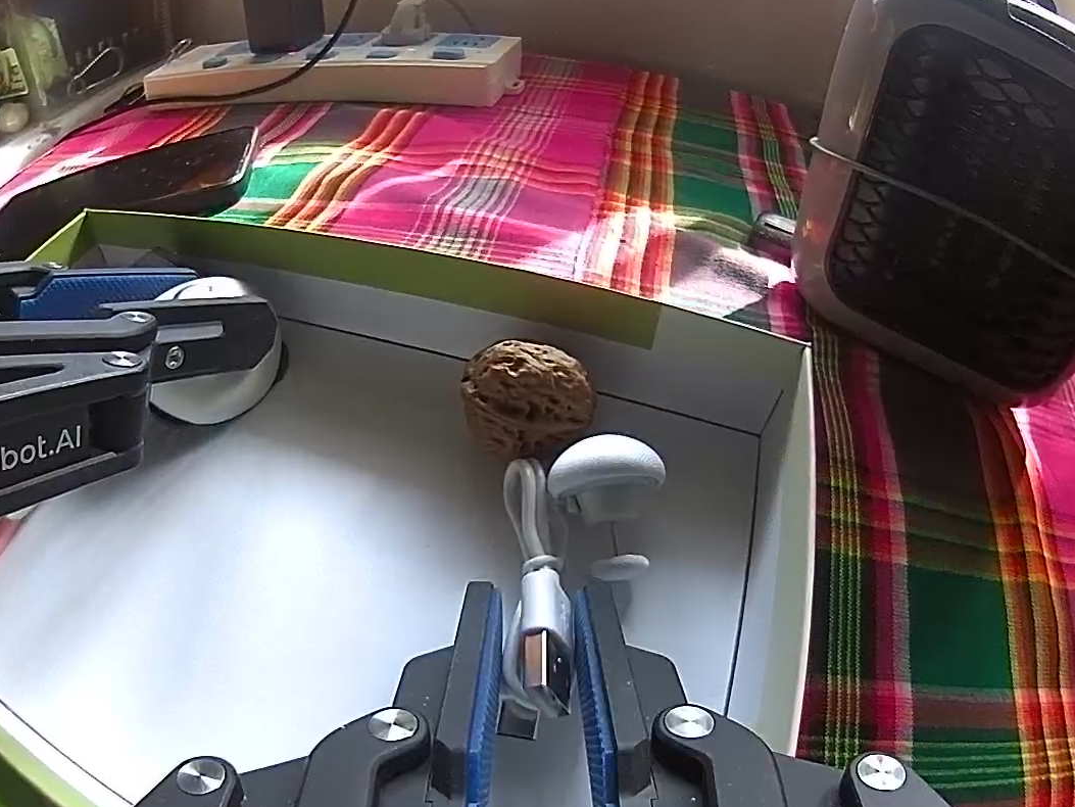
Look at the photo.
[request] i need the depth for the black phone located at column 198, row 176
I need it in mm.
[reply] Maybe 234 mm.
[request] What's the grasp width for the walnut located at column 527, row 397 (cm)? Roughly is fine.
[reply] 3 cm
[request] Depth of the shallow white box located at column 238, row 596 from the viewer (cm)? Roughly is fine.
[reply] Looks like 13 cm.
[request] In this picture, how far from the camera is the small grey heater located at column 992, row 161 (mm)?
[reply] Roughly 128 mm from the viewpoint.
